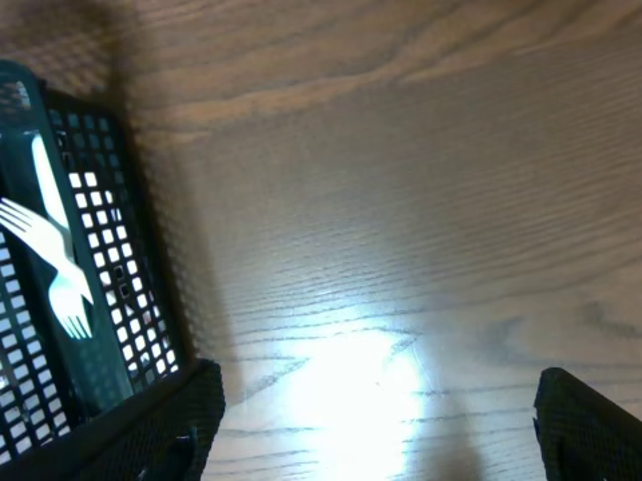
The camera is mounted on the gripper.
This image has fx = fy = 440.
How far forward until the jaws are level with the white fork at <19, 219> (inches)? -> About 8.5 in.
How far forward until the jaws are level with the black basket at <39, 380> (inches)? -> About 7.0 in.
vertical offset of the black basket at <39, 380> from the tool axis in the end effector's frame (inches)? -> The gripper should go 6.4 in down.
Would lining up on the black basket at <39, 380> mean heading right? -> no
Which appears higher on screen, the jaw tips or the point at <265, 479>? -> In the 2D image, the jaw tips appear higher than the point at <265, 479>.
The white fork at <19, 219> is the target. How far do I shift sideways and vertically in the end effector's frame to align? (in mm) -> Move 262 mm left and 46 mm down.
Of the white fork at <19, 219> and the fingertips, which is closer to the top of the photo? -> The white fork at <19, 219> is closer to the top edge than the fingertips.
